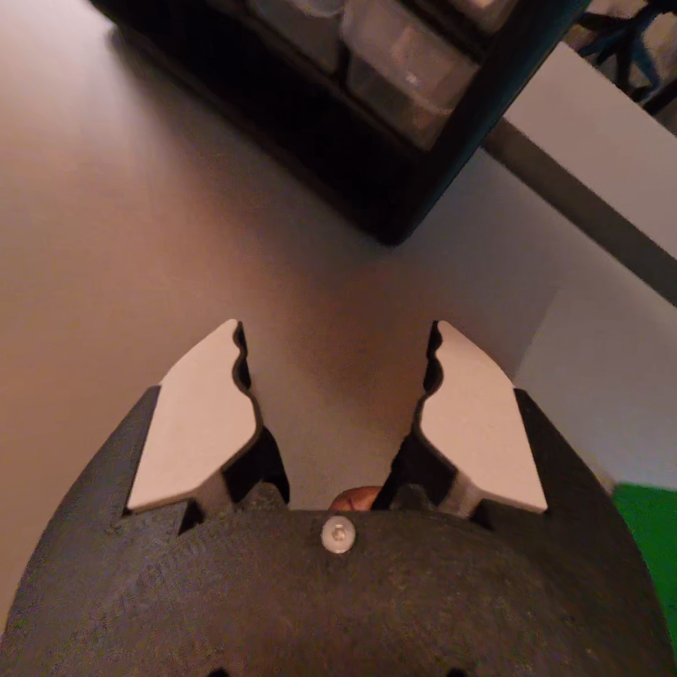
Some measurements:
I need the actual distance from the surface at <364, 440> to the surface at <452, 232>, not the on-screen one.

My estimate is 16.7 centimetres.

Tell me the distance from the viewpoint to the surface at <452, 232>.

The camera is 21.9 centimetres from the surface at <452, 232>.

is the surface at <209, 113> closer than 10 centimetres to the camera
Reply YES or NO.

NO

